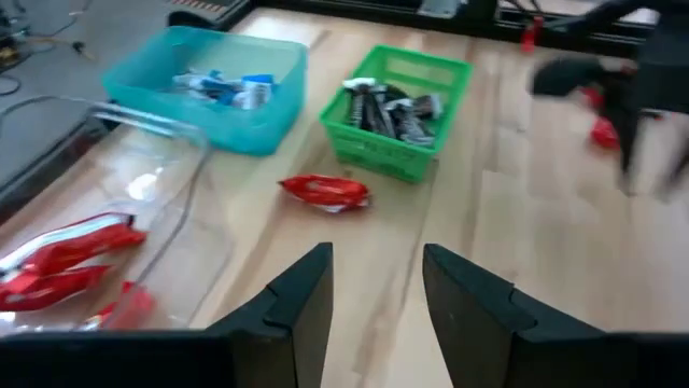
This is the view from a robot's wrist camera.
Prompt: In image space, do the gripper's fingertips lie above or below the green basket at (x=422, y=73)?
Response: below

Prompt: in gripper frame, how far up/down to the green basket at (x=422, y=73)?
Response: up by 0.052 meters

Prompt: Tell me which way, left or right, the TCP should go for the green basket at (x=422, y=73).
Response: right

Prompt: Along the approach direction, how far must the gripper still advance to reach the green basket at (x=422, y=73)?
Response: ~0.320 meters

